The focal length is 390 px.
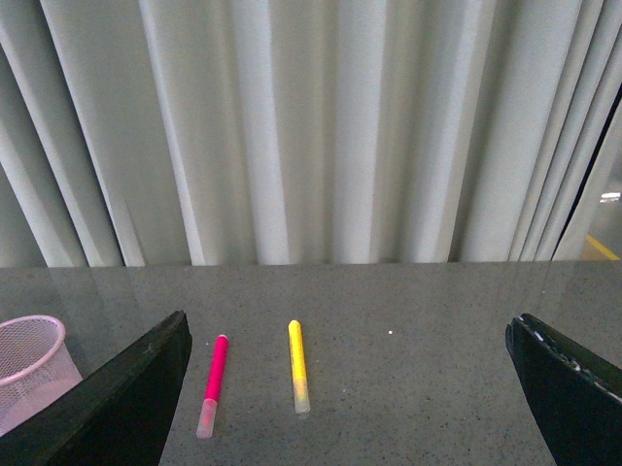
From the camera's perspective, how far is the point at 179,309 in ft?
1.852

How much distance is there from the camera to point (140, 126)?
0.587m

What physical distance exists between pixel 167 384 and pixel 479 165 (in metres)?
0.614

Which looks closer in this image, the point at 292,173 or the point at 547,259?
the point at 292,173

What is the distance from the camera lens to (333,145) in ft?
2.009

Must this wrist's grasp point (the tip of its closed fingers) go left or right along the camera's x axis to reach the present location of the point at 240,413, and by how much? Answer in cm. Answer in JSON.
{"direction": "left", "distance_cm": 8.3}

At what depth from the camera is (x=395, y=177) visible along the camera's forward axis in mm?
633

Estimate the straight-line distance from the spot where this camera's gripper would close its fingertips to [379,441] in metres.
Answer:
0.333

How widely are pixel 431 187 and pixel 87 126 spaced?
0.503 metres

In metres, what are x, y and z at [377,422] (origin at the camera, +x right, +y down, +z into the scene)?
(0.067, 0.190, 0.394)

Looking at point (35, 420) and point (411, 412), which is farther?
point (411, 412)

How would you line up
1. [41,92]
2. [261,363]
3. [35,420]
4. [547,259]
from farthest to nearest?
[547,259] → [41,92] → [261,363] → [35,420]

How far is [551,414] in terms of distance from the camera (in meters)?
0.083

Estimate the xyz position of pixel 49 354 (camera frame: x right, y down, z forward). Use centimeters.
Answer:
(-23.7, 10.6, 34.5)

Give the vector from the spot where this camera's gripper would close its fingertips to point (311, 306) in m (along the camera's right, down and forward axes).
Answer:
(-0.008, 0.077, 0.462)

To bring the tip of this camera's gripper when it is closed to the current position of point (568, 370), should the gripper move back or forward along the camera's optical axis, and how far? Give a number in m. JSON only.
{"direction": "back", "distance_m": 0.023}

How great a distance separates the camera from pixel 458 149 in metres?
0.550

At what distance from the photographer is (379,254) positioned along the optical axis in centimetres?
68.8

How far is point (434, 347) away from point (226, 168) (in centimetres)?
41.5

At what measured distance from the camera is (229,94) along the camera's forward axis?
0.577 meters

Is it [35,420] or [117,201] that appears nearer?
[35,420]

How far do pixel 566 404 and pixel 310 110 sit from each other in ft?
1.814

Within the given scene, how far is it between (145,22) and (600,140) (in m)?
0.628

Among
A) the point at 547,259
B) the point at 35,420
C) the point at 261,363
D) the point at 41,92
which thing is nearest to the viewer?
the point at 35,420

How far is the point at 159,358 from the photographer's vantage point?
0.269 ft

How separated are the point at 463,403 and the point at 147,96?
22.86 inches

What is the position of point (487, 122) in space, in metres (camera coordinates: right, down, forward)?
(0.261, -0.171, 0.571)
